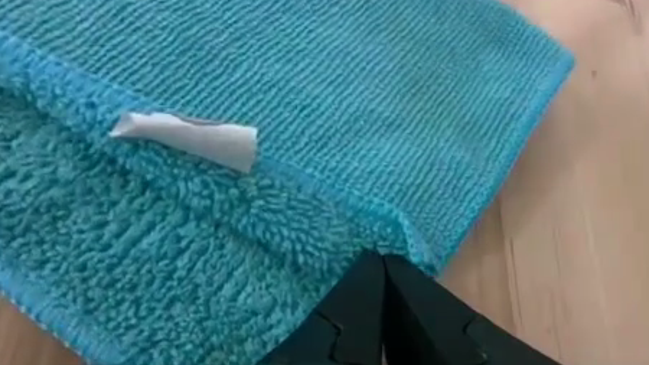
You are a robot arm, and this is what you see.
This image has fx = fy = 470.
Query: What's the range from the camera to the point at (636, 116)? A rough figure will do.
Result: It's 7 inches away.
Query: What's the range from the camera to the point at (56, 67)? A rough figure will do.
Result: It's 4 inches away.
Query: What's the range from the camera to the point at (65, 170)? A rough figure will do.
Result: It's 4 inches away.
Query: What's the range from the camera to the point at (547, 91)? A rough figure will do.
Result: It's 6 inches away.
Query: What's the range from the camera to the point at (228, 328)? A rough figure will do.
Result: It's 4 inches away.
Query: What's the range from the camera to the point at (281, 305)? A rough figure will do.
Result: It's 4 inches away.
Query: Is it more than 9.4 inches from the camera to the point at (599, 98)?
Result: no
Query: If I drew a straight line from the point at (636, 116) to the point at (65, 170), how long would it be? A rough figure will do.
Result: Close to 7 inches.
